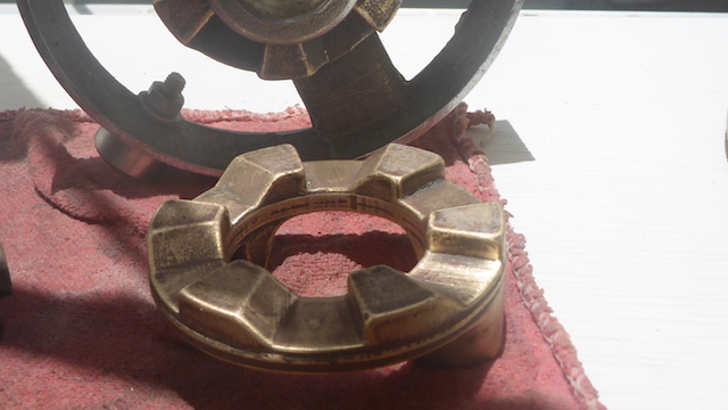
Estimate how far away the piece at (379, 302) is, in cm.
24.5
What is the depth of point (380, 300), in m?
0.226
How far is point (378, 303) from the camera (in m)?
0.226
